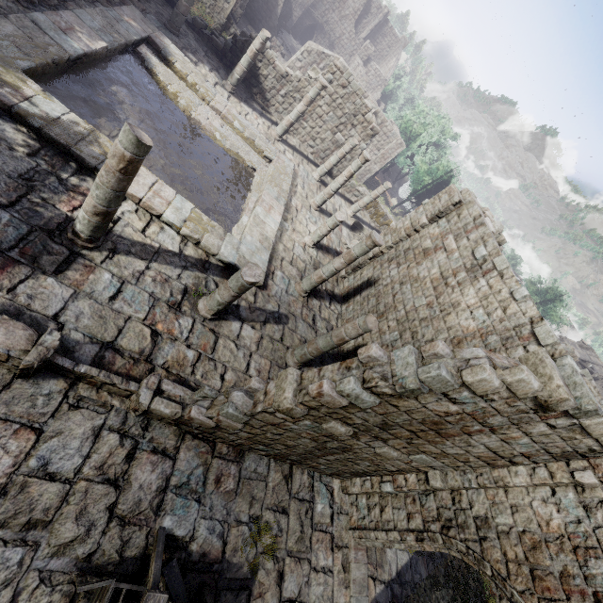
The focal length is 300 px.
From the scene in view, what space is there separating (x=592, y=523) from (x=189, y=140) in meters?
16.2

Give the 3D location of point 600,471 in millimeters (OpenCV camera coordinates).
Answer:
(5628, 3199, 5672)

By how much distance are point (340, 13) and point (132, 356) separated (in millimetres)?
50855

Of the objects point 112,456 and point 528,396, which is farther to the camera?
point 112,456

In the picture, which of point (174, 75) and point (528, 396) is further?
point (174, 75)

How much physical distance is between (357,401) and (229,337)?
5.06 metres

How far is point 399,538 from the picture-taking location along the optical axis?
771 centimetres

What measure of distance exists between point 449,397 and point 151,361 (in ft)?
20.7

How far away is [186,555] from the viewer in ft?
19.4

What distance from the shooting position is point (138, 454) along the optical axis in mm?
6086

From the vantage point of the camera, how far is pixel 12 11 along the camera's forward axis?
8602mm

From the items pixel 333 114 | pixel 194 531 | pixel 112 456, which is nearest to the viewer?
pixel 112 456

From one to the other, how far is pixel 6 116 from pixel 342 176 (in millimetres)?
12963

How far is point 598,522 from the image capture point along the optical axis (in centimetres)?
555

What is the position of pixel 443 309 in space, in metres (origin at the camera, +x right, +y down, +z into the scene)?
(4.96, 0.28, 10.55)

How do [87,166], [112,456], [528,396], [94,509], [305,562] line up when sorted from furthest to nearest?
[87,166]
[305,562]
[112,456]
[94,509]
[528,396]

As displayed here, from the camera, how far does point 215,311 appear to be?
8508mm

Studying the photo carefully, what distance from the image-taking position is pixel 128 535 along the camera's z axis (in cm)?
544

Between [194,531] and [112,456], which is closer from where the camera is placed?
[112,456]

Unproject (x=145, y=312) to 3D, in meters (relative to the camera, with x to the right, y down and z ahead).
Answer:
(-3.88, 0.27, 7.50)

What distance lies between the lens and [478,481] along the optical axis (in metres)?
6.92

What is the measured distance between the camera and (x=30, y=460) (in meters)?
4.97

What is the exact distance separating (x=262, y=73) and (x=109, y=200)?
54.7ft
